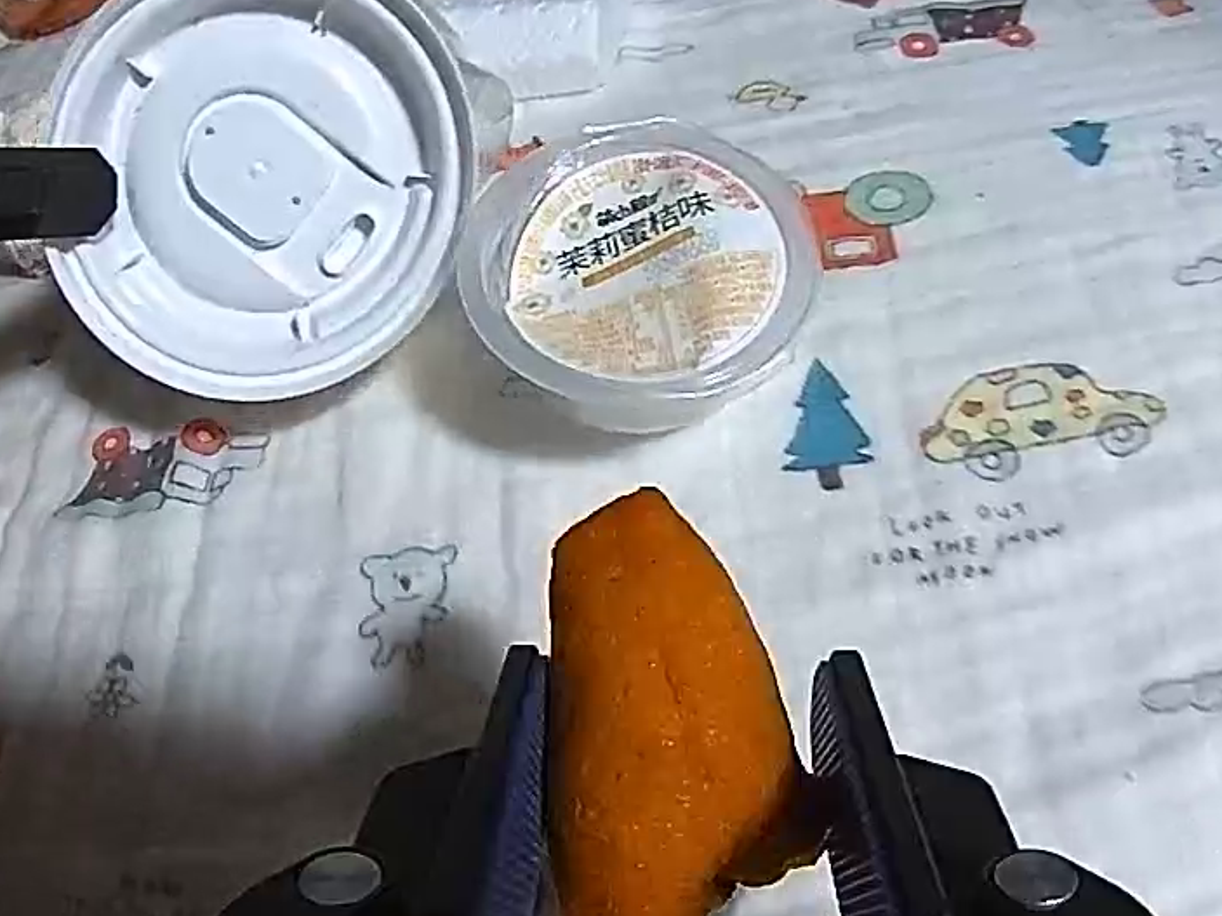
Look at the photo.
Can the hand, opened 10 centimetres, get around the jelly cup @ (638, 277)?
yes
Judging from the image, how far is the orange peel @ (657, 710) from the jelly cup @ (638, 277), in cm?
about 10.7 centimetres
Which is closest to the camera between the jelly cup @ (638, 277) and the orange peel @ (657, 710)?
the orange peel
